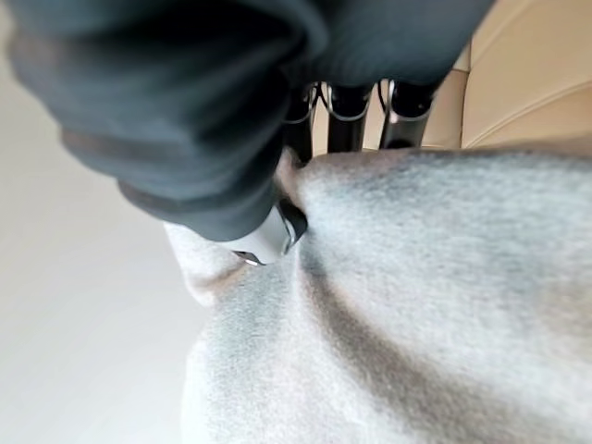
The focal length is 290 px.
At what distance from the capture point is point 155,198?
62 millimetres

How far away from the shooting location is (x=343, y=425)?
10.8 cm

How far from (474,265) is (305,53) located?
0.087 meters

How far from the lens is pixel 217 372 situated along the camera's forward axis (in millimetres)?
121

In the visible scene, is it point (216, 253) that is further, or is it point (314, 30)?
point (216, 253)

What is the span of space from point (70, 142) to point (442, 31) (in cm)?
8.2

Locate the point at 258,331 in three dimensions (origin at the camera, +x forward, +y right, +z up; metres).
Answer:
(0.123, -0.010, -0.040)

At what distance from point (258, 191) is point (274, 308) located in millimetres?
65

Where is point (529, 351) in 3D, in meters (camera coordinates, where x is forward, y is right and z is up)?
(0.093, 0.078, -0.037)

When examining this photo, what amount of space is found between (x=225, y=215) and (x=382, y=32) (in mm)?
54

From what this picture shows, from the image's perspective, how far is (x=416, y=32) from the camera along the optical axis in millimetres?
66

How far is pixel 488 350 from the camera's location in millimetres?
99

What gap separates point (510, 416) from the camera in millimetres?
93

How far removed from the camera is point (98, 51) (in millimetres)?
39

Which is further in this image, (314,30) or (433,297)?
(433,297)

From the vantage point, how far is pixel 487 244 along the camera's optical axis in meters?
0.099

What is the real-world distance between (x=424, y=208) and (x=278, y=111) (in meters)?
0.066

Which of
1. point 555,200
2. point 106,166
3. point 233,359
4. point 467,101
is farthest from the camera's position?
point 467,101

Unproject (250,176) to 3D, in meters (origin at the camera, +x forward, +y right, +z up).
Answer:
(0.066, -0.007, 0.014)

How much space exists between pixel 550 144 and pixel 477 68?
661mm

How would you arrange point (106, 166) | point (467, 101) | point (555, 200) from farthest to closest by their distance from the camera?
point (467, 101), point (555, 200), point (106, 166)

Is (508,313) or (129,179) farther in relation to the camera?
(508,313)

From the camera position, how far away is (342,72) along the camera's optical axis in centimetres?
7.7
